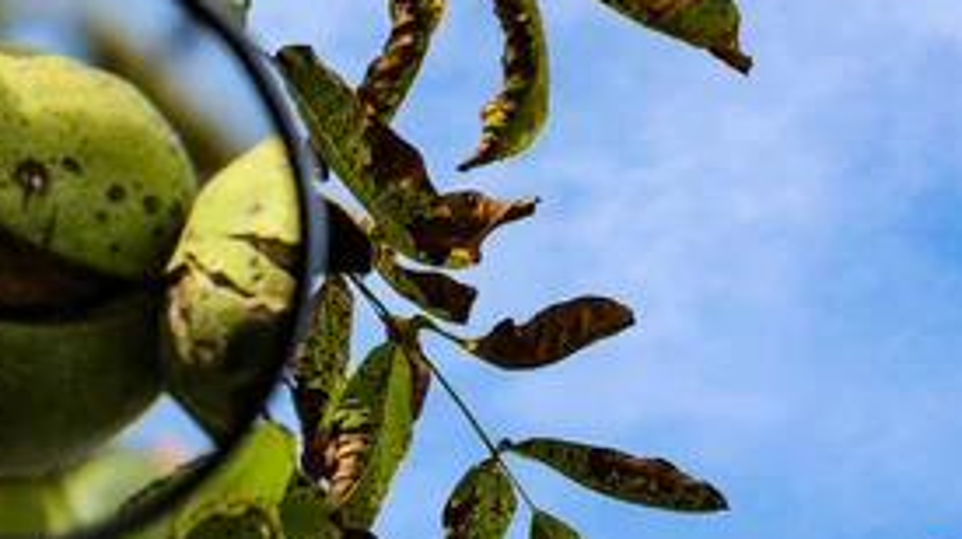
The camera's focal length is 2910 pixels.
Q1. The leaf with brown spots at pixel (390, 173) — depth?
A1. 69.3cm

